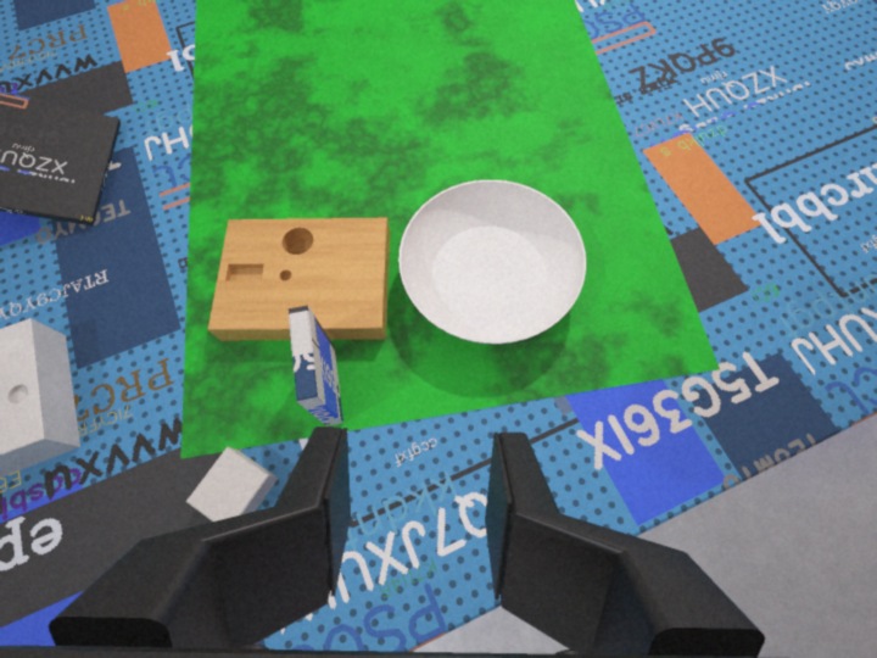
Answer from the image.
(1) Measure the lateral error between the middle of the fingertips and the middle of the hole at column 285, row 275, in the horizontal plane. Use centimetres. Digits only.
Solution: 16.8
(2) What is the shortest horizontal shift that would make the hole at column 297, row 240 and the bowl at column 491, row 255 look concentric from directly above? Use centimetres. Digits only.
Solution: 12.5
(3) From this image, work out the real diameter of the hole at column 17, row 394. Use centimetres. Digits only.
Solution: 1.1
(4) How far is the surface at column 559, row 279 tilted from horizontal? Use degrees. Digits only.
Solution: 46
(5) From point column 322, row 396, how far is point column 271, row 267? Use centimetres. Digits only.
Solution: 11.0
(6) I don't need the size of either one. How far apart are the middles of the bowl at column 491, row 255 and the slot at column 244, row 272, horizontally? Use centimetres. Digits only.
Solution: 15.5
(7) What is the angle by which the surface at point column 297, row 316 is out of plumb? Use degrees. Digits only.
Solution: 90
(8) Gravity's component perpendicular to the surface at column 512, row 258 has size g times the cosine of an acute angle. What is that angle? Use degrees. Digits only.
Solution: 0
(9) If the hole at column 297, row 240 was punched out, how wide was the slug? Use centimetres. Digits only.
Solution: 2.0
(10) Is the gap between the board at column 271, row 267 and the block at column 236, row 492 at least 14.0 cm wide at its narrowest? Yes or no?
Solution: No.
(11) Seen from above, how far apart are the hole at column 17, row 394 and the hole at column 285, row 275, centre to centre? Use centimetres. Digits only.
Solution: 15.8
